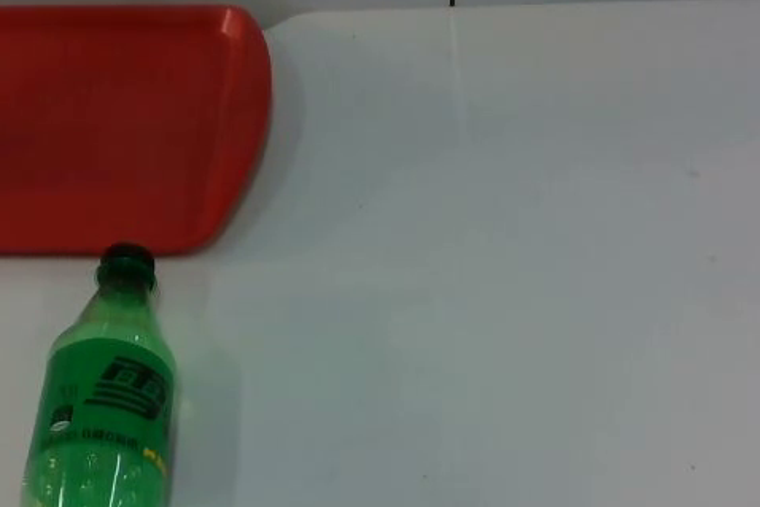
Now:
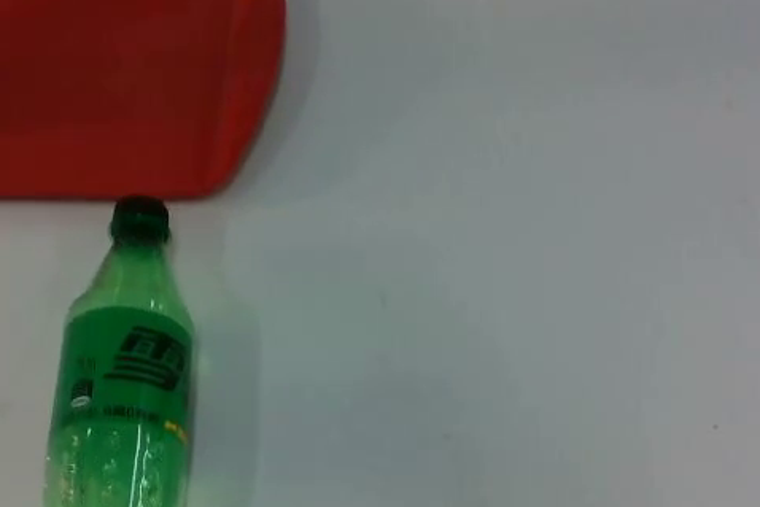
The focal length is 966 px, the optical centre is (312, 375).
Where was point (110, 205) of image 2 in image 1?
[98, 260]
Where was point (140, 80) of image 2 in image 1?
[132, 149]
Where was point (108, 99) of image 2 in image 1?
[101, 166]
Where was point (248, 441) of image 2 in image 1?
[228, 478]
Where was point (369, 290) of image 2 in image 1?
[350, 337]
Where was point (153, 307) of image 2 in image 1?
[136, 341]
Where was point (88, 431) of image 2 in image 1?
[66, 454]
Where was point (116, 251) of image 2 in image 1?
[102, 295]
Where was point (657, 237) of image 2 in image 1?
[629, 291]
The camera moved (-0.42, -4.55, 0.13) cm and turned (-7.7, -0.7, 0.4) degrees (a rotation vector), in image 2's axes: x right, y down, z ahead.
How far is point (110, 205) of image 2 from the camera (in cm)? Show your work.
In image 1: (98, 260)
Lens distortion: small
Without the rotation = (98, 260) rotated by (7.7, 0.7, -0.4) degrees = (104, 127)
Parallax in y = 127 - 205 = -78 px
Pixels from centre = 127 - 375 = -248 px
Depth = (focal length · move down - pixels from centre · move ahead) / parallax = (966 · (-4.55) - (-248) · 0.13) / (-78) = (-4395.3 - (-32.24)) / (-78) = -4363.06 / (-78) = 55.9 cm
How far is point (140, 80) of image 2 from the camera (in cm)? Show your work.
In image 1: (132, 149)
Lens distortion: small
Without the rotation = (132, 149) rotated by (7.7, 0.7, -0.4) degrees = (135, 9)
Parallax in y = 9 - 80 = -71 px
Pixels from centre = 9 - 375 = -366 px
Depth = (focal length · move down - pixels from centre · move ahead) / parallax = (966 · (-4.55) - (-366) · 0.13) / (-71) = (-4395.3 - (-47.58)) / (-71) = -4347.72 / (-71) = 61.2 cm
